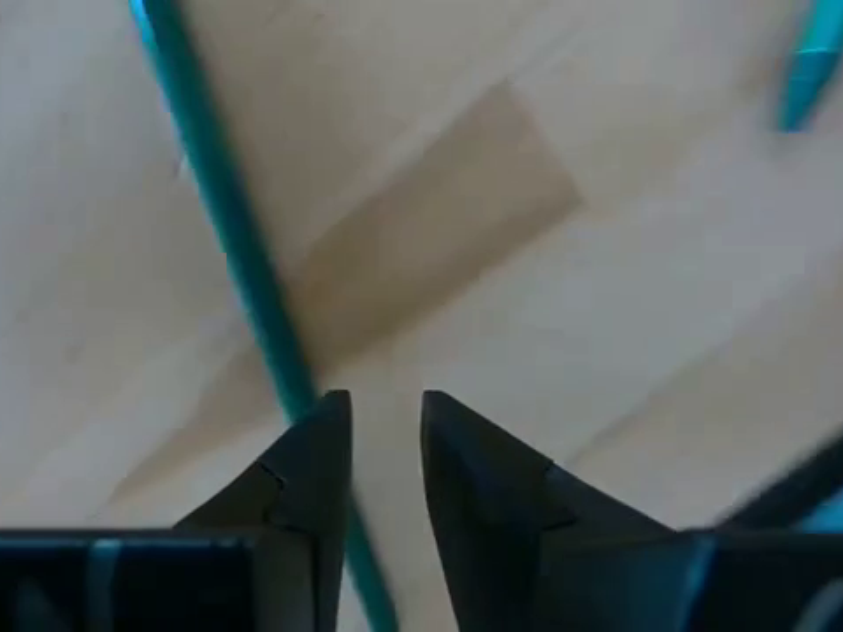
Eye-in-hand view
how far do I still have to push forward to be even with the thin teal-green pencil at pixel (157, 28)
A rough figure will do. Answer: 1 centimeter.
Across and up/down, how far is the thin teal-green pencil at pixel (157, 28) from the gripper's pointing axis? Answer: It's 1.6 inches to the left and 2.7 inches up.
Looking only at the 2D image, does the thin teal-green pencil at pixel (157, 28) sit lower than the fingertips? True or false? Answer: False.
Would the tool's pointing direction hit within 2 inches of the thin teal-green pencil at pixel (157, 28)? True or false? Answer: False.
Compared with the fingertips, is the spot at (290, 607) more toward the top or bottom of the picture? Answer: The spot at (290, 607) is closer to the bottom edge than the fingertips.
